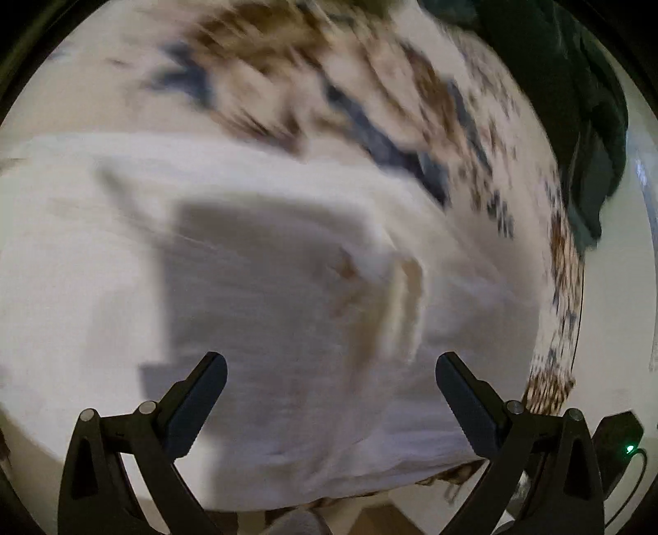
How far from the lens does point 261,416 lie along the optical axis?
12.4cm

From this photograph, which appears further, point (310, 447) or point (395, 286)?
point (395, 286)

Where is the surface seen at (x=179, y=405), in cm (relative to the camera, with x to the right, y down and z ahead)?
(-4.9, 4.1, 6.3)

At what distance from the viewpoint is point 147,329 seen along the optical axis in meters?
0.101

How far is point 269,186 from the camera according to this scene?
14.4 cm

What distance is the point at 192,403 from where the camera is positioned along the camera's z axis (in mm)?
70

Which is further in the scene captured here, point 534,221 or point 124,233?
point 534,221

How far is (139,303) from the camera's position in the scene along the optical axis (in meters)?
0.100

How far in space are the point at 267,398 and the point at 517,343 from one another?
28.9 centimetres

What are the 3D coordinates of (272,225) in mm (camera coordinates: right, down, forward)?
(-35, -31, 144)

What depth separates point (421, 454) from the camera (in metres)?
0.168

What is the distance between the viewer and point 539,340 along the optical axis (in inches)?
10.34

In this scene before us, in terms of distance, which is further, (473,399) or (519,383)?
(519,383)

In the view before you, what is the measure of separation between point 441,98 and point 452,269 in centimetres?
21.6

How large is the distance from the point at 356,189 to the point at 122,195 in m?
0.153

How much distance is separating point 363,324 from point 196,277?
0.108 m

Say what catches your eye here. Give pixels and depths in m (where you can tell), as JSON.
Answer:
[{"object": "white pants", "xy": [267, 263], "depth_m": 0.141}, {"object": "floral bedspread", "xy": [287, 74], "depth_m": 0.154}, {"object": "dark green garment", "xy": [576, 123]}]

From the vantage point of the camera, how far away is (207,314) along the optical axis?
0.120m
